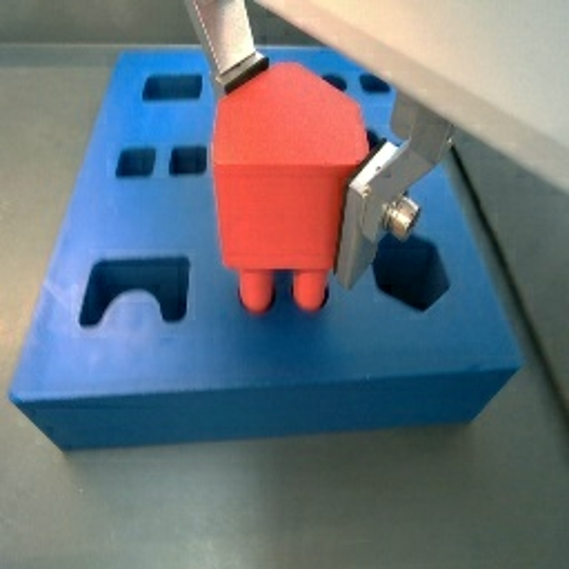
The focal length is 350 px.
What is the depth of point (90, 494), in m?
0.173
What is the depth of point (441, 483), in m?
0.181
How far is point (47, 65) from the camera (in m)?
0.367
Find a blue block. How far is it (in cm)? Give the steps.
Position in the image: (138, 334)
Endpoints: (64, 228), (510, 372)
Apparent span = sqrt((510 - 64)^2 + (372 - 228)^2) = 469 px
Physical span ≈ 23.3 cm
Depth = focal length * physical span / apparent span = 350 * 23.3 / 469 = 17.4 cm
